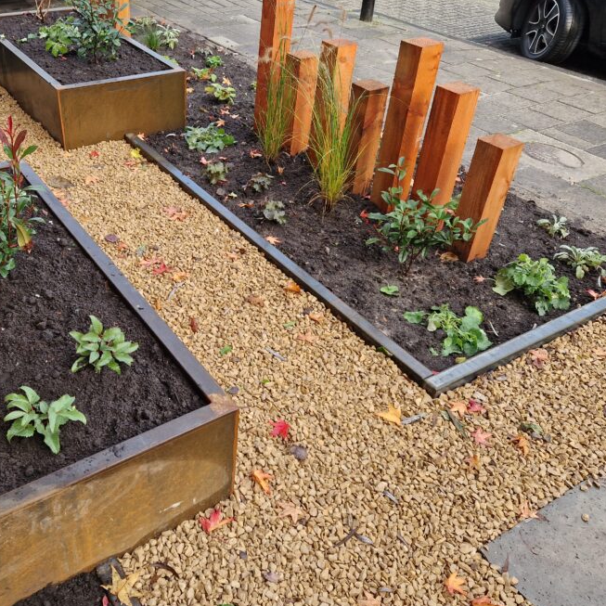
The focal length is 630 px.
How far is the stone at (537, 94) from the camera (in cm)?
459.7
